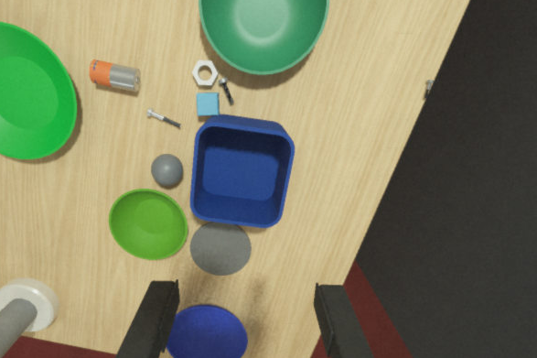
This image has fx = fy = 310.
State the lateral offset of the nut at x=198, y=69 with respect to the gripper tips. 5.9 cm to the left.
Tell me the sideways offset of the bin at x=241, y=170 relative to the end effector. Roughly 1.1 cm to the left.
How far in front of the tool tip does the ball at x=166, y=169 sit along the gripper's axis, ignoring sideways offset? About 23.3 cm.
The coaster at x=220, y=248, left of the hand or right of it? Hmm, left.
Should the gripper go up or down in the onboard camera view so it's aimed squarely at the bolt at x=162, y=117? Should be up.
Does the TCP fall short of the bowl at x=147, y=223 after 50 cm along its heading? (yes/no) No.
I need to point straight at the bolt at x=225, y=87. How much left/right, how much up/down? You'd go 2.9 cm to the left and 8.3 cm up.
In the wrist camera image, what side-to-side and up-down translation aligns the tool tip with the cube at x=208, y=103? Just 4.8 cm to the left and 6.6 cm up.
